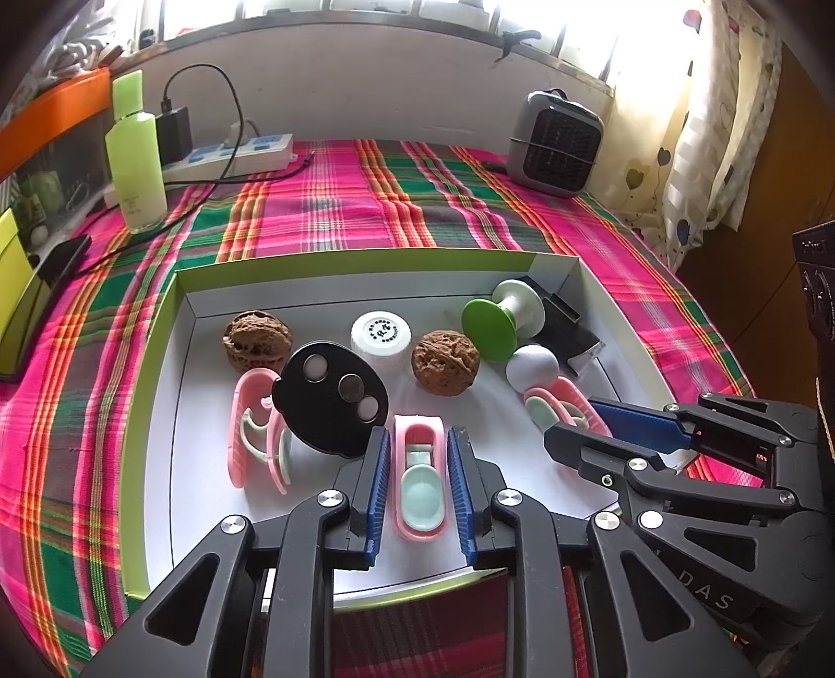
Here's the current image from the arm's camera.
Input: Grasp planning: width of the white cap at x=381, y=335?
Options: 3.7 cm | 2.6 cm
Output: 2.6 cm
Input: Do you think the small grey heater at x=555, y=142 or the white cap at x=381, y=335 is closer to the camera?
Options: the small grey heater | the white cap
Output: the white cap
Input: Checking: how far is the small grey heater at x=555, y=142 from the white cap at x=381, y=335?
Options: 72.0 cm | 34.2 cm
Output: 34.2 cm
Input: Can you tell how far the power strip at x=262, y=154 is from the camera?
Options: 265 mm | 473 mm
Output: 265 mm
